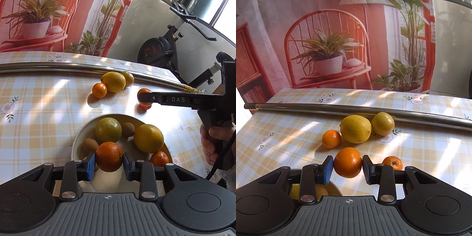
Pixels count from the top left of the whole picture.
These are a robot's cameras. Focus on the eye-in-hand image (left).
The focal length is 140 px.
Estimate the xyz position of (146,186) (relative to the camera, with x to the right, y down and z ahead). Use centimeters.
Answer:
(1.7, 3.8, 6.8)

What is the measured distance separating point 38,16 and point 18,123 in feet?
1.709

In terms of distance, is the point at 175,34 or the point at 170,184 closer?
the point at 170,184

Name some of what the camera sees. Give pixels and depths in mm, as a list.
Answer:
- white bowl (82, 132): 220 mm
- orange (109, 156): 139 mm

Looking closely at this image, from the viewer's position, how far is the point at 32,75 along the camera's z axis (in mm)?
292

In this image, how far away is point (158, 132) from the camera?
24.5 centimetres

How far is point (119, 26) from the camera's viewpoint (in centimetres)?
90.8

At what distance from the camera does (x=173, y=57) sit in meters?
1.112

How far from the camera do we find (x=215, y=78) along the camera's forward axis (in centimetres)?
96.0

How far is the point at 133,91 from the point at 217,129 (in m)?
0.279

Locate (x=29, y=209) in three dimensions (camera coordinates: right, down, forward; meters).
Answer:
(-0.037, 0.039, 0.039)

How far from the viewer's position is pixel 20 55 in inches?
12.88

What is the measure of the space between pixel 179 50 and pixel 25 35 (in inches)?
56.97

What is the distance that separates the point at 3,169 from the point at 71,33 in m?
0.775

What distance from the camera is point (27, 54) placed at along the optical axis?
344 millimetres

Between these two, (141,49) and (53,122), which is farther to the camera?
(141,49)

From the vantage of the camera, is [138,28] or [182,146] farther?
[138,28]

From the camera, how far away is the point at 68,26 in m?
0.587
